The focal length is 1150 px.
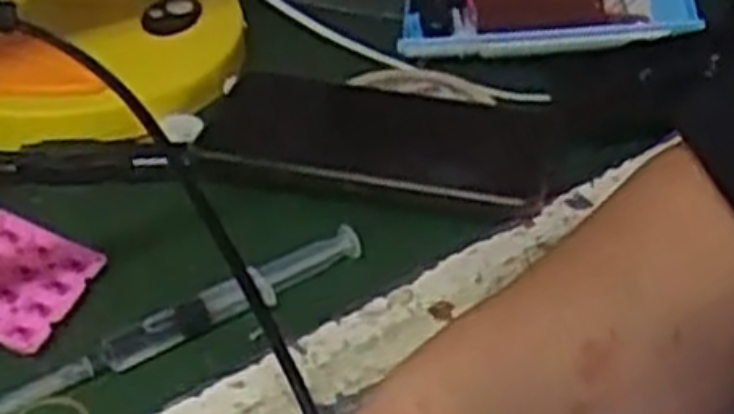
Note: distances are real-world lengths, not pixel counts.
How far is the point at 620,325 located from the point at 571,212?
17.5 centimetres

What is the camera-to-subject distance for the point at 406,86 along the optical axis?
62.0 centimetres

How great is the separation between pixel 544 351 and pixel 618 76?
12.21 inches

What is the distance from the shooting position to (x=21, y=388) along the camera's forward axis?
17.87 inches

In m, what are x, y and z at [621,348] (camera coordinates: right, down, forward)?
(0.079, 0.044, 0.355)

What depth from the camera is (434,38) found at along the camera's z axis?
2.126 feet

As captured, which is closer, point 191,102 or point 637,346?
point 637,346

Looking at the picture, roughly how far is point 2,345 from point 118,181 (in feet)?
0.400

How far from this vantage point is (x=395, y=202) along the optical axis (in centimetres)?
54.3

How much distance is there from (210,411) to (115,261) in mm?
112

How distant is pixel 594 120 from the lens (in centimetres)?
60.1

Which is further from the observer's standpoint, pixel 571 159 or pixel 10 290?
pixel 571 159

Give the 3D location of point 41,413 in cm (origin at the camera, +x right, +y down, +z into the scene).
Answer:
(-12.3, 7.8, 45.1)

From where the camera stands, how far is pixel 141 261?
0.524m

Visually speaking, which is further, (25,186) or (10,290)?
(25,186)

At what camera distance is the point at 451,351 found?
320 millimetres

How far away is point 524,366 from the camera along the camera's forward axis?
0.329 meters

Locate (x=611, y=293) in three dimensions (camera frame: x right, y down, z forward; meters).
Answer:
(0.077, 0.027, 0.360)

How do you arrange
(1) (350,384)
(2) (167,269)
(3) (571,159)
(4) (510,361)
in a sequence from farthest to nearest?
(3) (571,159)
(2) (167,269)
(1) (350,384)
(4) (510,361)

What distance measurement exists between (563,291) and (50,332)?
224mm

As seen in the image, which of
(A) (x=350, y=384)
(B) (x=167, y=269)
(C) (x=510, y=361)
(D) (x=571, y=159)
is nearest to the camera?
(C) (x=510, y=361)

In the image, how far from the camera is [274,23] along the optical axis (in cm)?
67.9
